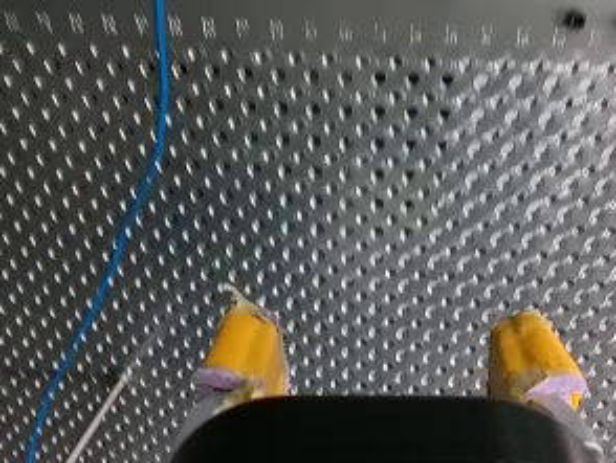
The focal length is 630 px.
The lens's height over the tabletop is 0.371 m.
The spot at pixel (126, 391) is 0.000 m above the tabletop.
